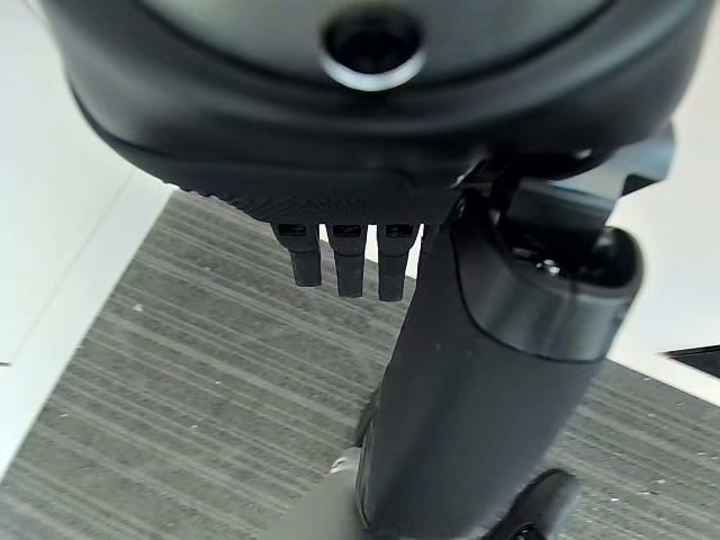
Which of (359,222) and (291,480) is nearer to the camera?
(359,222)

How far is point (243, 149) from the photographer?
54 millimetres

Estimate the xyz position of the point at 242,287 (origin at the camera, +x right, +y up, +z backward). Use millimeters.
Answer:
(-238, -7, -610)

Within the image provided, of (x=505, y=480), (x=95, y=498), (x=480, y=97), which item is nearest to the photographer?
(x=480, y=97)

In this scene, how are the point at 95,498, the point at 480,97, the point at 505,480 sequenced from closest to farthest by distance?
the point at 480,97 → the point at 505,480 → the point at 95,498

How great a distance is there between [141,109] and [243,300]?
59.5 cm

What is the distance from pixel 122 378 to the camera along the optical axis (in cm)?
57.0

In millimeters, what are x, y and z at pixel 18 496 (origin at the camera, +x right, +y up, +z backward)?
(-565, -336, -524)

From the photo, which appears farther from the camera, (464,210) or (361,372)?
(361,372)

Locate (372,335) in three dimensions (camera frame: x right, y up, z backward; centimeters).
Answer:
(-0.6, -9.2, -60.2)

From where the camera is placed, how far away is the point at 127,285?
0.602 m

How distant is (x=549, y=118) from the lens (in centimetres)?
5.0

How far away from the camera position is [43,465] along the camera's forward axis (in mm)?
537

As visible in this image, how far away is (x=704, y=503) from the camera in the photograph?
1.812 feet

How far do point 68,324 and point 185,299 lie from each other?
0.180 meters

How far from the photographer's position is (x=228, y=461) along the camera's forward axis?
0.552m

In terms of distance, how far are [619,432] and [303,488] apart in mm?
528

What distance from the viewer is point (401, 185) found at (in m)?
0.063

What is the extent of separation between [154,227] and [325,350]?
385 millimetres

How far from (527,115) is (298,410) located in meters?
0.592

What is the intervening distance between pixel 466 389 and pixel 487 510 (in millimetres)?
40

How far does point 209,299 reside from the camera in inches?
23.75
